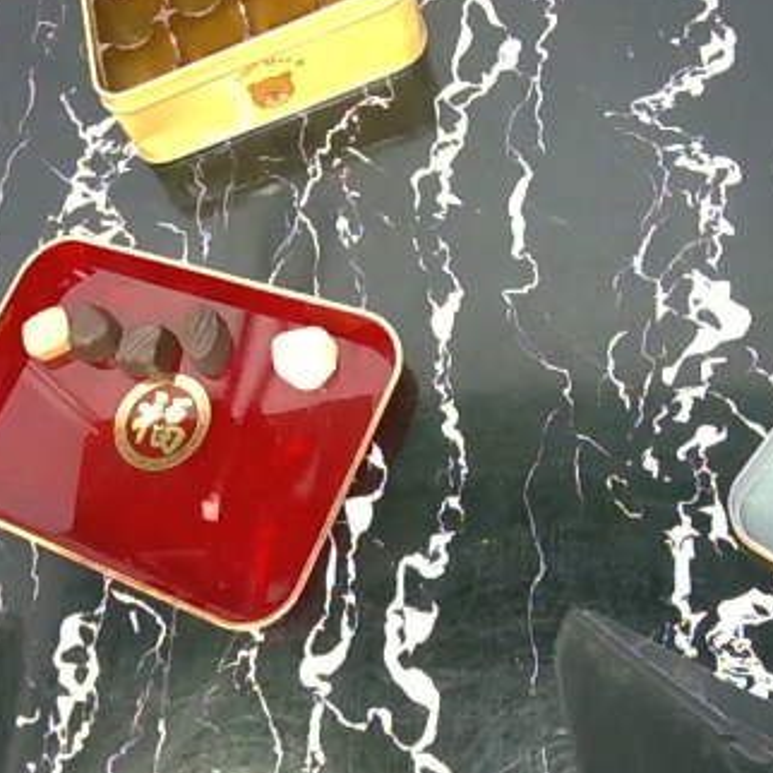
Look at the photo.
Input: Quick question: the gold emblem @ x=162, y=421 or the gold tin @ x=313, y=18, which is farther from the gripper's fingertips? Answer in JSON.
Output: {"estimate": "gold tin"}
Input: Tell me the move, in the camera's own directions (left/right, up/down, forward/back), that brings the gold tin @ x=313, y=18 to where the glossy red tray @ x=210, y=514 is. Give it in cm. Count right and down and forward as positive. Answer in JSON.
Output: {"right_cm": -5.2, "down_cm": 25.7, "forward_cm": -1.2}
